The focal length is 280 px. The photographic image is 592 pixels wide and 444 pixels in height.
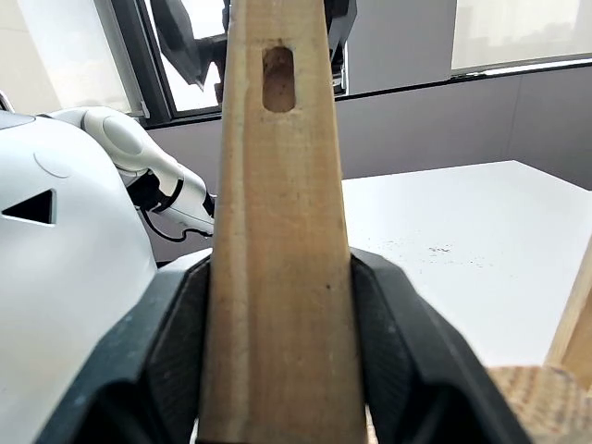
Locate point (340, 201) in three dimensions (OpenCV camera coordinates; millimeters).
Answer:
(15, -11, 86)

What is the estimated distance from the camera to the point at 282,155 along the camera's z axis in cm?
9.0

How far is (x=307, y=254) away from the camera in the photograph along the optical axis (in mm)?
80

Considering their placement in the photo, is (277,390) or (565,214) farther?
(565,214)

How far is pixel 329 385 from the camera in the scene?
0.226 feet

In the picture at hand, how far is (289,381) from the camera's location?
69 millimetres

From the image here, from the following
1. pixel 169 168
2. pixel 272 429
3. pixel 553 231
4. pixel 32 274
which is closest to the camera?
pixel 272 429

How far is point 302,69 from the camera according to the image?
99 mm

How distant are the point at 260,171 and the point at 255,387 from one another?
6.1cm

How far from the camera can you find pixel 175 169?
38.1 cm

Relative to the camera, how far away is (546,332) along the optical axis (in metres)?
0.337

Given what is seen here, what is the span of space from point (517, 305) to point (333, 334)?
0.431m

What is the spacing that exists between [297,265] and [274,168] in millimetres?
32

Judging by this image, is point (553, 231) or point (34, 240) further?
point (553, 231)

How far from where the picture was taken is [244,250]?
81 mm

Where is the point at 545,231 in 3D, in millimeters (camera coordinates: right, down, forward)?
(466, -12, 514)

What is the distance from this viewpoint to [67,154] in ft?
0.678

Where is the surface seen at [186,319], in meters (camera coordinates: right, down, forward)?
(-0.025, 0.019, 0.067)

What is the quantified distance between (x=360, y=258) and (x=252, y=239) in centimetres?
3.2

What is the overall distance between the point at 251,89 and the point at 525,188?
2.690 feet

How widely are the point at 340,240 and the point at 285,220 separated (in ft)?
0.057

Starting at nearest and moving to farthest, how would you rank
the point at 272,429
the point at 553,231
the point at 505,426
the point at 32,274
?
the point at 505,426 < the point at 272,429 < the point at 32,274 < the point at 553,231

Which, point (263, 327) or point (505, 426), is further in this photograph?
point (263, 327)
